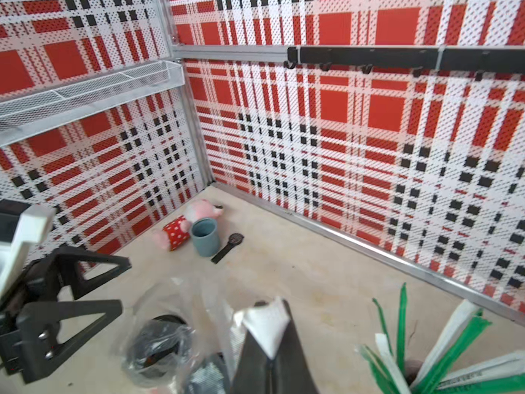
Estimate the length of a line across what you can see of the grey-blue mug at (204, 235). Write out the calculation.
Actual span ~ 9.9 cm
Endpoints: (201, 219), (208, 256)
Apparent span = sqrt((208 - 201)**2 + (256 - 219)**2) = 38 px
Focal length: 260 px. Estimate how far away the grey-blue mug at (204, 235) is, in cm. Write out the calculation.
Distance from the camera = focal length * actual span / apparent span = 260 * 9.9 / 38 = 67.7 cm
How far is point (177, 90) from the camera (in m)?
0.869
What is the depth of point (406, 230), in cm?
64.6
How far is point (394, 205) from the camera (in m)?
0.631
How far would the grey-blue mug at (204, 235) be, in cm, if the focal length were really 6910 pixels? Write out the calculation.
Distance from the camera = focal length * actual span / apparent span = 6910 * 9.9 / 38 = 1800.2 cm
